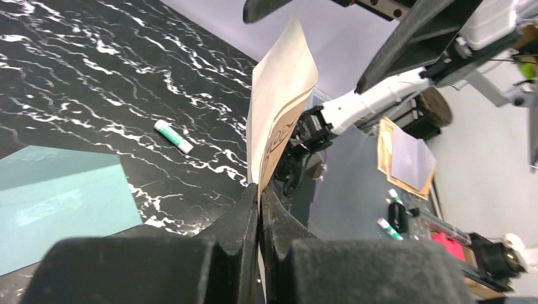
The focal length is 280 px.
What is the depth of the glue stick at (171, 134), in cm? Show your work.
True size ≈ 8.4 cm
Endpoints: (156, 121), (190, 150)
Size in pixels = √((190 − 156)² + (150 − 121)²) = 45 px
Depth = focal length × true size ÷ size in pixels = 280 × 8.4 ÷ 45 = 52.3 cm
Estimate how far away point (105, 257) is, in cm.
3.2
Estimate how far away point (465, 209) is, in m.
2.162
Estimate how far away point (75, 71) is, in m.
0.499
